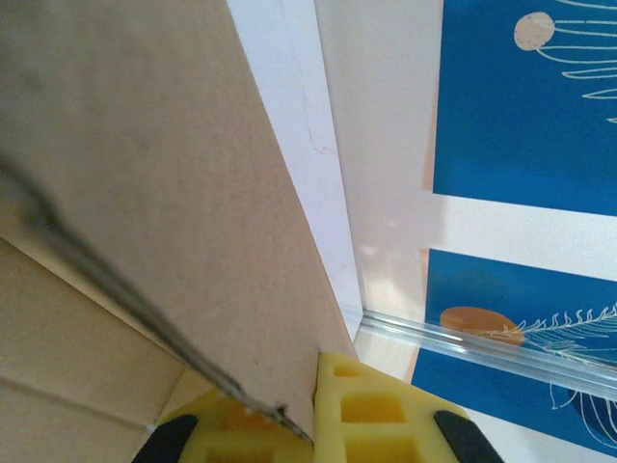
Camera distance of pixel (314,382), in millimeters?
75 millimeters
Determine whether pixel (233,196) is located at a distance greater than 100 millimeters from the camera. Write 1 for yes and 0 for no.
0
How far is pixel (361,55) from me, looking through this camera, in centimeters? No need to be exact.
46 centimeters
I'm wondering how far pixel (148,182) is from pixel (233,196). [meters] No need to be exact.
0.02 meters
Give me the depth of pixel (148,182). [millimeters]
46 millimeters
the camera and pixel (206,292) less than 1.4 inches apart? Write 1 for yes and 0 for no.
0
